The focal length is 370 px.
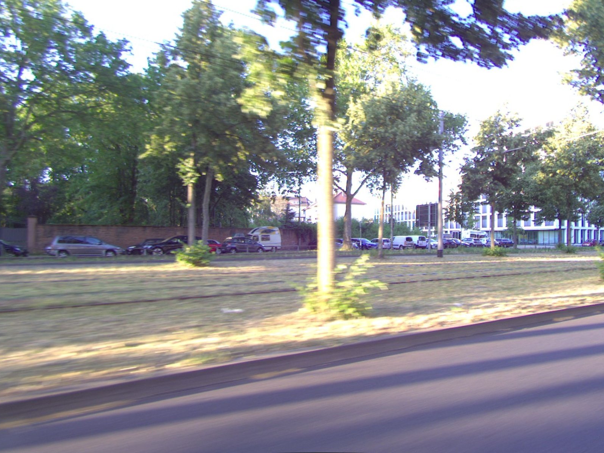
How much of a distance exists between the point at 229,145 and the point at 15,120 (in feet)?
46.9

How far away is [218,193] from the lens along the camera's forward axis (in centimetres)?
3763

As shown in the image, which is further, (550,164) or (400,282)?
(550,164)

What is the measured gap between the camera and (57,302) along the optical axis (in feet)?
24.1

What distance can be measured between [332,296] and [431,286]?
5277mm

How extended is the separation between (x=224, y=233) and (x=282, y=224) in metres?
9.97

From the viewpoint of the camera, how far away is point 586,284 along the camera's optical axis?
375 inches

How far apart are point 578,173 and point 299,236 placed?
29.2 meters

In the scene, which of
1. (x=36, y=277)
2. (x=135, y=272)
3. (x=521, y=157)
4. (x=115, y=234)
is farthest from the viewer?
(x=115, y=234)

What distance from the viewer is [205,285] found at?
9716mm

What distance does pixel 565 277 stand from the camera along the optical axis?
12.1 meters

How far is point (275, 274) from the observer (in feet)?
39.7

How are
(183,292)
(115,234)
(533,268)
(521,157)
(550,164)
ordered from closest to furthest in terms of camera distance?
(183,292) → (533,268) → (521,157) → (550,164) → (115,234)

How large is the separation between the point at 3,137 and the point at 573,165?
130 feet

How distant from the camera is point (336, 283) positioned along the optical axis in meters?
5.48

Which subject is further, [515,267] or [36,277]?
[515,267]

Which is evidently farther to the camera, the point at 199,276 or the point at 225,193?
the point at 225,193

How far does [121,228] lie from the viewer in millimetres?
35379

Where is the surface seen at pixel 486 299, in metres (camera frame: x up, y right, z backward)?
(-1.41, 3.74, -7.31)

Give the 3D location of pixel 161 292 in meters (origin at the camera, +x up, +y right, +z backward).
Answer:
(-1.42, -3.12, -8.47)

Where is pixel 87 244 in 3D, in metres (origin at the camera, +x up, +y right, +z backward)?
(-1.14, -14.29, -25.71)

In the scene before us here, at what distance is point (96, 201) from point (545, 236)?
78289 mm

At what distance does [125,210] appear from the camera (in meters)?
36.3
